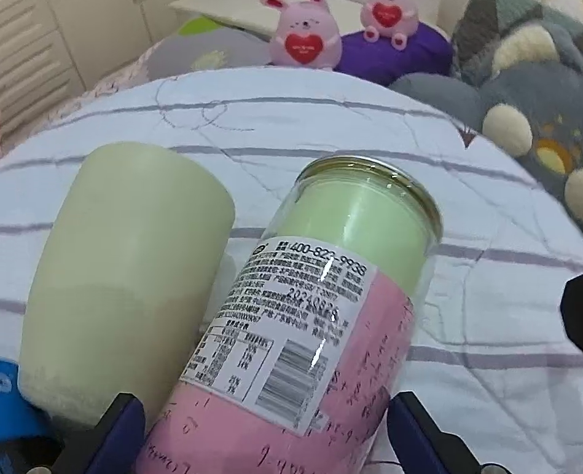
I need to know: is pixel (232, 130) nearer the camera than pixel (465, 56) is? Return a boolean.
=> True
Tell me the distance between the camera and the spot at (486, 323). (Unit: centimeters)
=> 15.4 centimeters.
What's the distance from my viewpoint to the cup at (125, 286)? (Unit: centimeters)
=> 11.3 centimeters.
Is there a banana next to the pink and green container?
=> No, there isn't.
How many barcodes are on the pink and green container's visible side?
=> There is one barcode visible.
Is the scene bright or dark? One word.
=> Bright
